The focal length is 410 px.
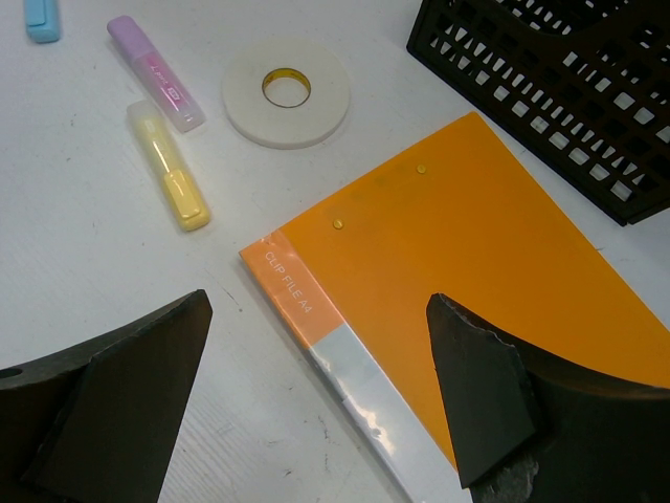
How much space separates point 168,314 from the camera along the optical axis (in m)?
0.116

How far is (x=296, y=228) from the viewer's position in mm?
308

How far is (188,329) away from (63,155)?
0.275 metres

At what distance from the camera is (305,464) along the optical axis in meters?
0.274

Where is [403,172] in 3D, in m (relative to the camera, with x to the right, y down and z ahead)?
(0.056, -0.070, 0.337)

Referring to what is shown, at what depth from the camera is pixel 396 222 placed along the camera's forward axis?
322mm

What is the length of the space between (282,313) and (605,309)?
257 mm

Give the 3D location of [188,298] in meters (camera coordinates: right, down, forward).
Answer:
(-0.048, 0.013, 0.134)

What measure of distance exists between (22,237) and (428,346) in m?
0.308

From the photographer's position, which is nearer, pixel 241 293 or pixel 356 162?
pixel 241 293

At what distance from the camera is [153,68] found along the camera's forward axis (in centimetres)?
33.5

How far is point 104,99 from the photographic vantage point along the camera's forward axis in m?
0.339

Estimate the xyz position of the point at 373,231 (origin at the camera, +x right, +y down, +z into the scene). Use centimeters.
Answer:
(2.9, -2.0, 31.7)

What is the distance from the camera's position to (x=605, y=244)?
348mm

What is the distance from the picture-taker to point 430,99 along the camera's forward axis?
37.4 centimetres

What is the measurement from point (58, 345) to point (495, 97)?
1.299ft

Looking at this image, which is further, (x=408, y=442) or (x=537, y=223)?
(x=537, y=223)

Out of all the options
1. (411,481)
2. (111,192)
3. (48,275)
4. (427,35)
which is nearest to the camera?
(411,481)

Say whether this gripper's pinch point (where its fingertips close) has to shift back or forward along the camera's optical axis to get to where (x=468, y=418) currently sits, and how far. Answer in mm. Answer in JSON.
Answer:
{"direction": "back", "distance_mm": 42}

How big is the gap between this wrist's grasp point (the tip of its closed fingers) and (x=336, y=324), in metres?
0.143

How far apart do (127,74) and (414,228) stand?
0.909 feet

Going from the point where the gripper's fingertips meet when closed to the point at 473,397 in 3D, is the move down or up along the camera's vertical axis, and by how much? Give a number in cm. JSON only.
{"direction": "down", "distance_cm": 1.9}

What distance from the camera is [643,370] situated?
315 millimetres

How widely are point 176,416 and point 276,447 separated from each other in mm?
175

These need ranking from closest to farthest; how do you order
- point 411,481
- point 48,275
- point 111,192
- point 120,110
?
point 411,481 → point 48,275 → point 111,192 → point 120,110

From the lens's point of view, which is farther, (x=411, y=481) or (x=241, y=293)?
(x=241, y=293)

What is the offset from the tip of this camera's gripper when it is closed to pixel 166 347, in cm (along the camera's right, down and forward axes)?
(-4.0, 0.8, -3.6)
